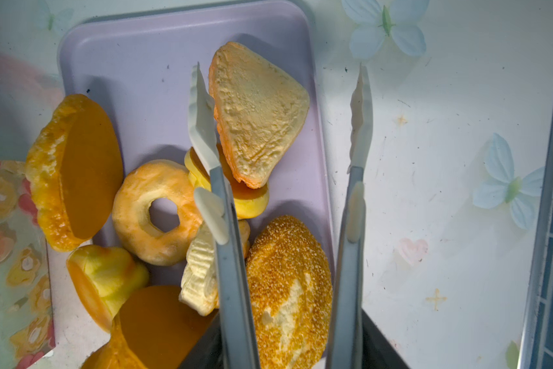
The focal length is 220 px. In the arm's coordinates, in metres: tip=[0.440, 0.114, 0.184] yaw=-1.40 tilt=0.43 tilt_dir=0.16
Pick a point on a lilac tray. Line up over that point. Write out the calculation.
Lilac tray: pixel (125, 61)
Going straight down, the gripper lands at: (283, 243)
Offset right in the picture ≈ -0.173 m
Offset up in the picture ≈ 0.180 m
Picture right, in the arm's axes = (cos(yaw), sin(yaw)) = (cos(-1.40), sin(-1.40)) = (0.170, -0.985)
Picture up, in the arm's axes = (-sin(yaw), cos(yaw)) = (0.985, 0.170)
Move = offset right * picture right + offset up * picture up = -0.173 * (0.170, -0.985) + 0.180 * (0.985, 0.170) = (0.148, 0.201) m
New position = tip + move = (0.440, 0.114) + (0.148, 0.201) = (0.588, 0.315) m
Length of the move = sqrt(0.148^2 + 0.201^2) = 0.250 m
Already lined up (within 0.02 m)? 0.250 >= 0.02, so no
